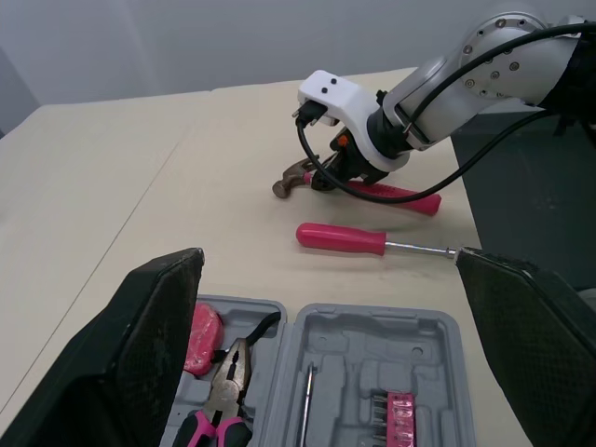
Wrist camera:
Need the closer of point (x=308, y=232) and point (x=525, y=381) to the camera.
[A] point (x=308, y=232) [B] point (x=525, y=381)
[B]
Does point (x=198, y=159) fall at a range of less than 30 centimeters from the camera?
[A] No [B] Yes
[A]
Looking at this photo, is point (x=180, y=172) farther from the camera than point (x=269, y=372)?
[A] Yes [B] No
[A]
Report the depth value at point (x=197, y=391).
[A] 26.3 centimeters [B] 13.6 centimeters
[A]
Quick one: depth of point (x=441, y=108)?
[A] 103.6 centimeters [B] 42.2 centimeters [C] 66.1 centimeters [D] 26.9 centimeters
[D]
